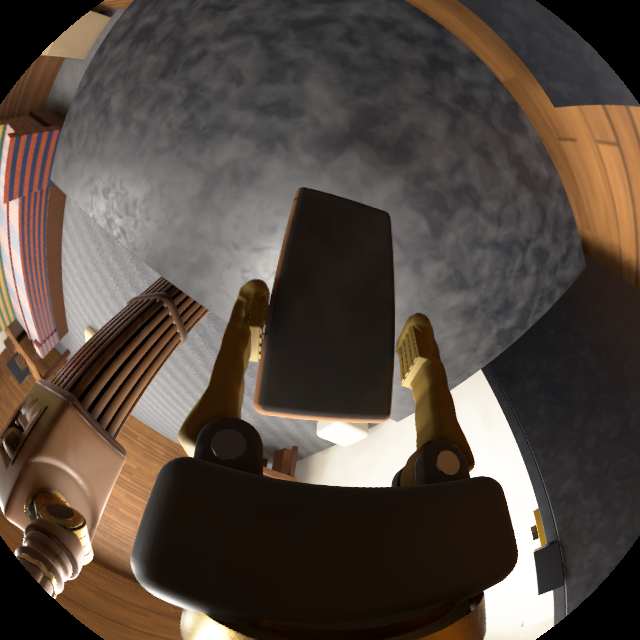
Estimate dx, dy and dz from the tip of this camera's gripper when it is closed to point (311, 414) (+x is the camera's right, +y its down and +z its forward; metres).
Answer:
(-0.015, 0.050, -0.022)

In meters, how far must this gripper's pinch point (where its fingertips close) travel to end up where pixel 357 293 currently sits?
0.020

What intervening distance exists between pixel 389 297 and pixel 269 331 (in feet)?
0.257

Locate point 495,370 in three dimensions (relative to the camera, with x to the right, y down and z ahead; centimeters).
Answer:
(51.5, 14.8, 53.6)

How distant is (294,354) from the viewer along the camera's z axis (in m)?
0.119

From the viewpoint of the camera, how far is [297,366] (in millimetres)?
118

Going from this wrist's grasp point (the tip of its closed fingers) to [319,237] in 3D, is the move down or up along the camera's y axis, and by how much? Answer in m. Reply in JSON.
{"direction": "up", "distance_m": 0.052}

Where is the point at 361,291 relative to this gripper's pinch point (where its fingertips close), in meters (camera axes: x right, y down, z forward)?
(0.015, -0.016, 0.005)

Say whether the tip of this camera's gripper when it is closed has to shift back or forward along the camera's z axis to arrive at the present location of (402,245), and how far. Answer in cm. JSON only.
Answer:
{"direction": "forward", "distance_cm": 18.1}

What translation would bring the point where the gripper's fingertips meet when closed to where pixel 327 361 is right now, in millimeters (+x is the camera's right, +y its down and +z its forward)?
(-6, 24, -13)

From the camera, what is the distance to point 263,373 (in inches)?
4.46

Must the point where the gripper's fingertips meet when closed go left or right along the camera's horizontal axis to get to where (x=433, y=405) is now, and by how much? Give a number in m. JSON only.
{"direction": "right", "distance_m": 0.035}

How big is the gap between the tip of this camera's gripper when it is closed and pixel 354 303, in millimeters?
13

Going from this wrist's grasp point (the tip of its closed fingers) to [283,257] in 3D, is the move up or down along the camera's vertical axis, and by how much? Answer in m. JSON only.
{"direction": "up", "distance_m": 0.036}

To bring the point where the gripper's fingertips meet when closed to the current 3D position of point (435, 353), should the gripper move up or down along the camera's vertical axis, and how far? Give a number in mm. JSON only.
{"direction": "down", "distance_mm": 19}

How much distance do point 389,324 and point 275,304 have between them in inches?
2.74

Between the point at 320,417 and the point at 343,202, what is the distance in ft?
0.485

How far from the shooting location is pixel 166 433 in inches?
118.62

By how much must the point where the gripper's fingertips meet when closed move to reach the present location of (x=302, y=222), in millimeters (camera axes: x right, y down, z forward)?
(-22, -63, 9)

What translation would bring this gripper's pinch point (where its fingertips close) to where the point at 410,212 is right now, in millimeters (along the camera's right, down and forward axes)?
(118, -151, 152)
